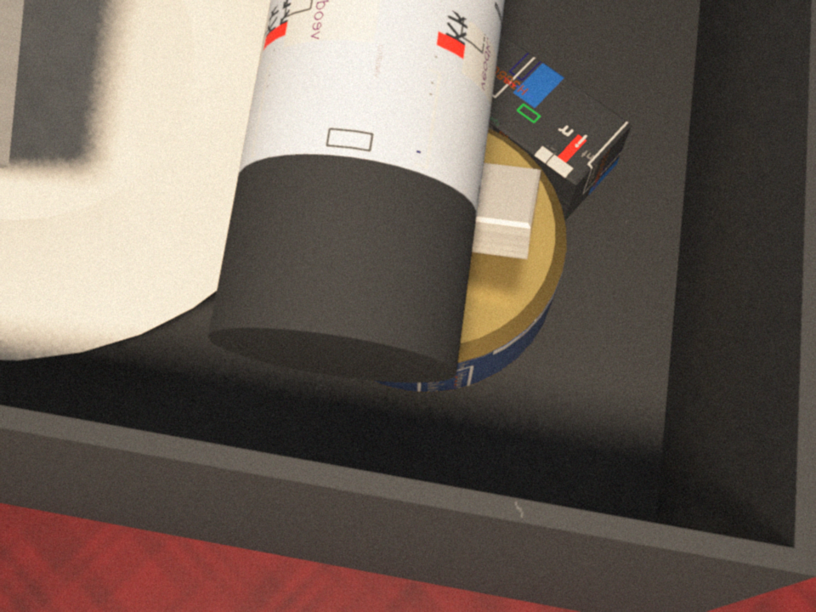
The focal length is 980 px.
How far does the camera sit from the point at (297, 312)? Use millimetres. No need to be exact. Answer: 208 mm
How far does the camera sit from the point at (745, 605)? Use millimetres. No need to be exact. Answer: 290 mm
How far does the camera sit from the point at (253, 592)? Use millimetres. No need to be exact. Answer: 292 mm
How far does the camera sit from the point at (416, 136)? Use millimetres. No need to be exact. Answer: 220 mm
How far does the camera sit from the point at (276, 357)? Use millimetres. No need to be exact. Answer: 247 mm
How far does the camera sit from the point at (552, 24)? Use millimetres. No need to be exact. Answer: 367 mm
Camera-to-point at (527, 192) range? Use millimetres. No need to be exact. Answer: 277 mm
How far is the point at (276, 357) away from the point at (253, 592)? Use millimetres. No need to be exact. Answer: 86 mm
